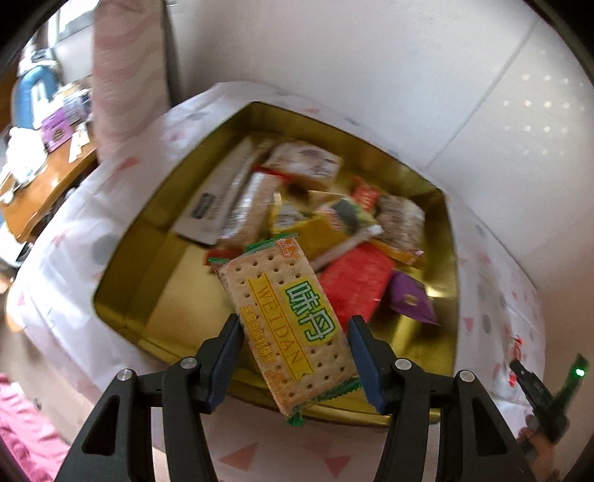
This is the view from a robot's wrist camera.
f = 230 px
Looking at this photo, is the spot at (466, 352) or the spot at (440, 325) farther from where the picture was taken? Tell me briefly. Looks like the spot at (466, 352).
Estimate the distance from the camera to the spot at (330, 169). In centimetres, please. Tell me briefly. Maybe 24.1 centimetres.
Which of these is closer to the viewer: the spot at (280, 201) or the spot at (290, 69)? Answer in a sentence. It's the spot at (280, 201).
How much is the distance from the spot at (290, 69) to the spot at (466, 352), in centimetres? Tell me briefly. Roughly 53.6 centimetres in a straight line.
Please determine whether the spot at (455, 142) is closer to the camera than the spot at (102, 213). nope
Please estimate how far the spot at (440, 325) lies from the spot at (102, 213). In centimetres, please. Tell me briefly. About 36.6 centimetres, straight-line.
